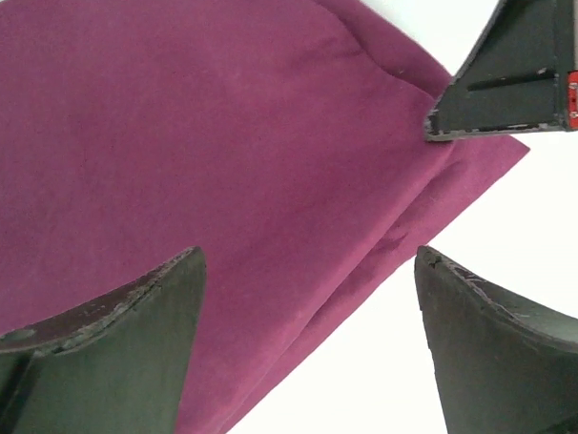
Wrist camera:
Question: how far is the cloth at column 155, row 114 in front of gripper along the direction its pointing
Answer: 0.129 meters

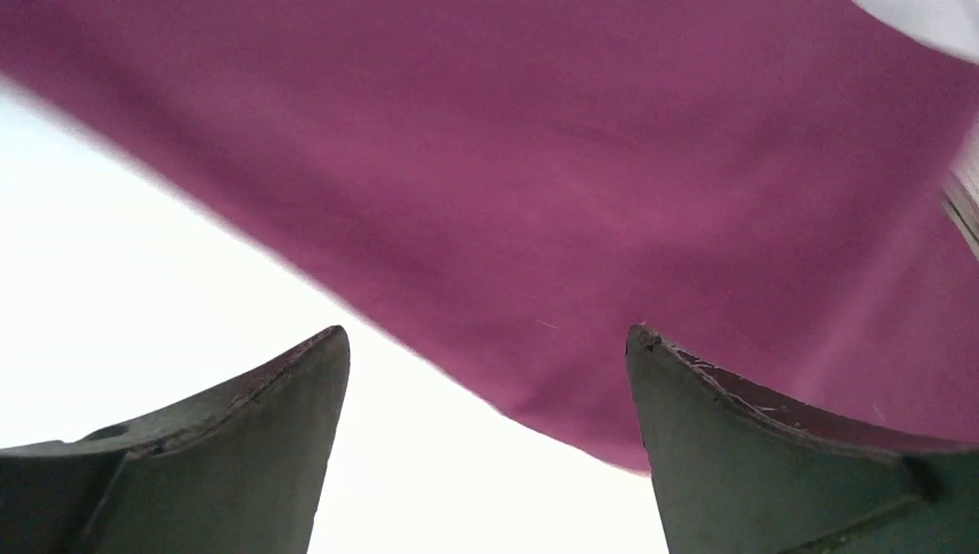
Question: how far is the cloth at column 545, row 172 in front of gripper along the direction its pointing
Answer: 0.110 meters

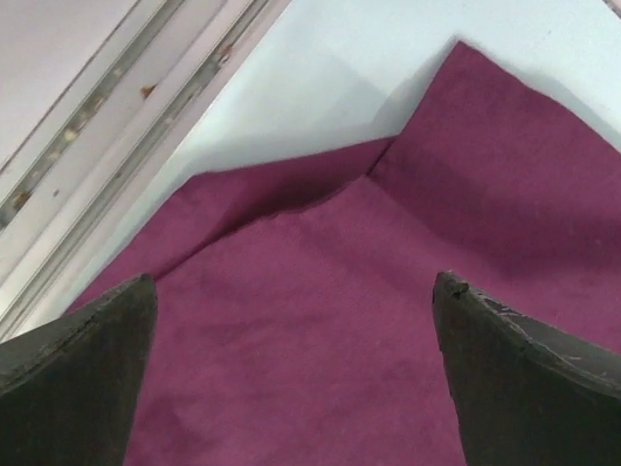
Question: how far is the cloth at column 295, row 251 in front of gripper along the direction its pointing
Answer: 0.055 meters

